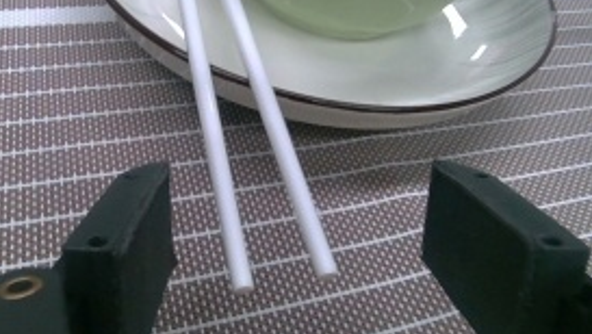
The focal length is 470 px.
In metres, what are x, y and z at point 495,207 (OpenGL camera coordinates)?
(0.033, -0.007, -0.082)

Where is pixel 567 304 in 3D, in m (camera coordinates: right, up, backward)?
(0.040, -0.020, -0.073)

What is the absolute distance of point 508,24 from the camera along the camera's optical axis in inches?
7.74

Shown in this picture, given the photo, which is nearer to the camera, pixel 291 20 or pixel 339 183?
pixel 339 183

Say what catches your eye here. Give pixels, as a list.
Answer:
- plate (148,29)

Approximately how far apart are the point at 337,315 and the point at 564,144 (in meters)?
0.120

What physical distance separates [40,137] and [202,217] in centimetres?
5.8

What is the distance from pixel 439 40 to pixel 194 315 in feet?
0.481

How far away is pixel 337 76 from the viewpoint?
174 millimetres

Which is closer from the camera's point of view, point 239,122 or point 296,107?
point 296,107

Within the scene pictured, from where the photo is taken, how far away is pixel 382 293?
132 mm

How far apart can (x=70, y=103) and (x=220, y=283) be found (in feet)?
0.264

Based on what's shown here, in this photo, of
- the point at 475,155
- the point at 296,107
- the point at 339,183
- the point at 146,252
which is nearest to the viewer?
the point at 146,252

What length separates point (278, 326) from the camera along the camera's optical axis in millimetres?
120

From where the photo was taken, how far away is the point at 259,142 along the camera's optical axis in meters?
0.157

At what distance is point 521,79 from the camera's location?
0.153m

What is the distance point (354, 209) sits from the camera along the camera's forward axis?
14.7 cm

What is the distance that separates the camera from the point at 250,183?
5.72 inches
